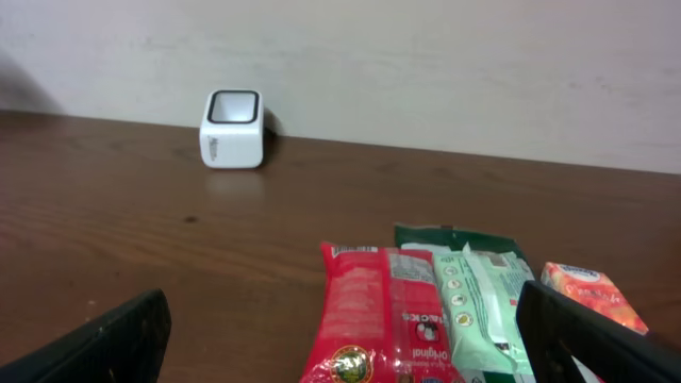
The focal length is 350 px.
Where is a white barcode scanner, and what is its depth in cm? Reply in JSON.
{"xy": [230, 133], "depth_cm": 48.1}
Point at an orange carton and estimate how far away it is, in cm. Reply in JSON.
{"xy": [585, 285], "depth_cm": 29.2}
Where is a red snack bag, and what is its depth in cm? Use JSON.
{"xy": [381, 345], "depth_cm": 23.5}
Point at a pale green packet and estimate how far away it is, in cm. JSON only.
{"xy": [483, 277], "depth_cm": 29.4}
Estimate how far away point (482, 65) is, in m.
0.529
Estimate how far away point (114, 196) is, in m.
0.437
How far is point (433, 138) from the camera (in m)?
0.599
